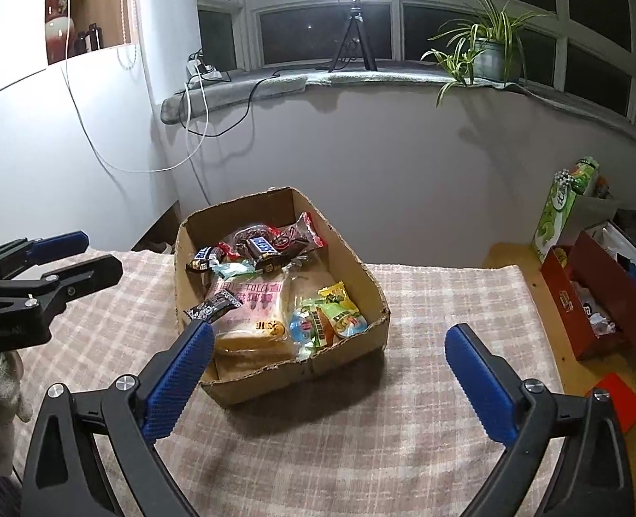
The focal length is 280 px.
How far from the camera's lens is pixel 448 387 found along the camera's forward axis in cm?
21.2

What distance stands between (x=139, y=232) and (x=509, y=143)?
0.960m

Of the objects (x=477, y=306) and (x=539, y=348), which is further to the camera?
(x=477, y=306)

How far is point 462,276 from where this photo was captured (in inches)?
12.05

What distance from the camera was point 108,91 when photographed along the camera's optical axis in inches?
17.49

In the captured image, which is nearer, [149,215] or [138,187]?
[138,187]

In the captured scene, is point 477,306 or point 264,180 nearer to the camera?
point 477,306

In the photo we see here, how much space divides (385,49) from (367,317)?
126.4 cm

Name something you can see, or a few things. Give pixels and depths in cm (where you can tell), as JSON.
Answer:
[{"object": "pink bread pack", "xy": [257, 316], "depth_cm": 23.7}, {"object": "small black sachet", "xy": [213, 306], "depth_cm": 23.4}, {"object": "potted plant", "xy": [486, 53]}, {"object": "green bag", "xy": [561, 210], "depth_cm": 50.3}, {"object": "shallow cardboard box", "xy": [372, 288], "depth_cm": 23.9}, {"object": "tripod", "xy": [353, 21], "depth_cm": 48.0}]

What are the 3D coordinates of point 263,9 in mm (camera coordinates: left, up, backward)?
(266, 1141, -916)

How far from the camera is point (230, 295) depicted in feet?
0.824

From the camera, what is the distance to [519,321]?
0.244m

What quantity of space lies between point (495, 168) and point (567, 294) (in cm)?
35.0

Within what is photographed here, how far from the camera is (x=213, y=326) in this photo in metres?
0.233

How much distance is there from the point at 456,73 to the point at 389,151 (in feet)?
0.804

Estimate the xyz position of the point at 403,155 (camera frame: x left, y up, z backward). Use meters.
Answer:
(-0.193, 0.234, -0.597)

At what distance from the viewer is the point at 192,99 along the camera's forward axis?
580mm

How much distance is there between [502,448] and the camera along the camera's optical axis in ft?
0.510
